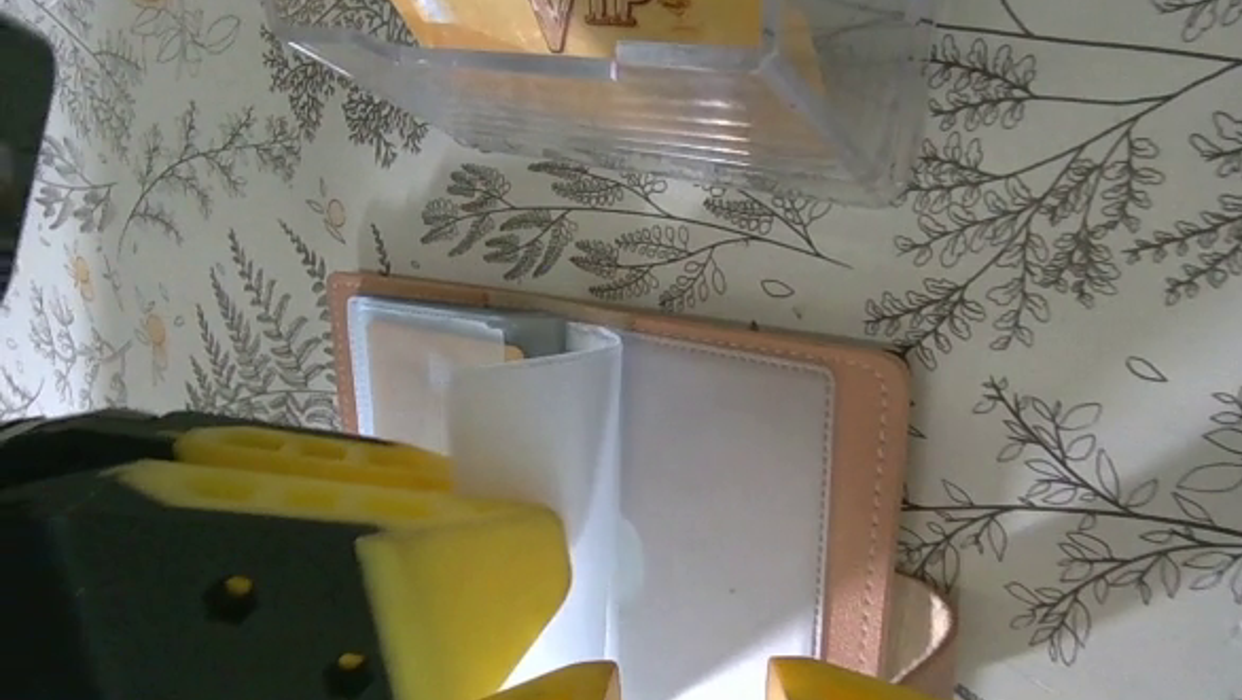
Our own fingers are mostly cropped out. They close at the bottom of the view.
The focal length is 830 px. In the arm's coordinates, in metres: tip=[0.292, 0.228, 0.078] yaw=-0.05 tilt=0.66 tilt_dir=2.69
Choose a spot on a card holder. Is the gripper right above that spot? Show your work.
Card holder: at (747, 459)
Where the gripper would land: (890, 535)
Error right in the picture ≈ -0.026 m
Error up in the picture ≈ 0.011 m
Picture right, in the arm's axes = (cos(yaw), sin(yaw)) = (cos(-0.05), sin(-0.05)) = (0.999, -0.050)
Picture up, in the arm's axes = (-sin(yaw), cos(yaw)) = (0.050, 0.999)
Move = error right · picture right + error up · picture up = -0.026 · (0.999, -0.050) + 0.011 · (0.050, 0.999) = (-0.025, 0.012) m
Target = tip + move = (0.292, 0.228) + (-0.025, 0.012) = (0.267, 0.240) m
Distance to move = √((-0.025)² + 0.012²) = 0.028 m
Lined up (within 0.02 m)? 0.028 ≥ 0.02, so no
